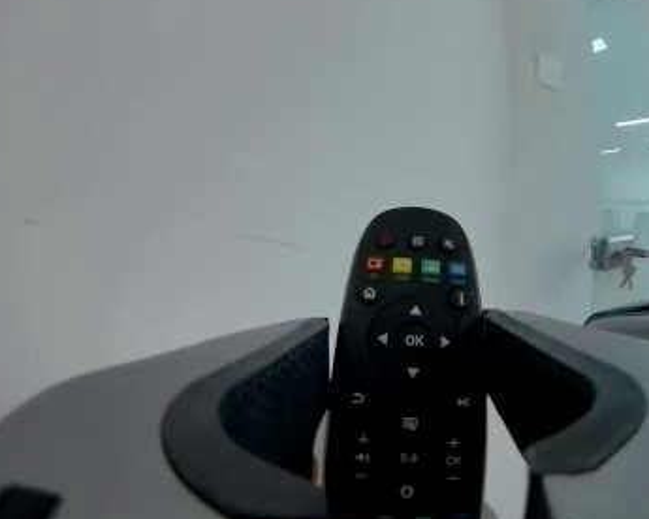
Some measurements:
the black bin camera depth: black bin not found
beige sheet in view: N
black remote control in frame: Y
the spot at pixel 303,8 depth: 37 cm
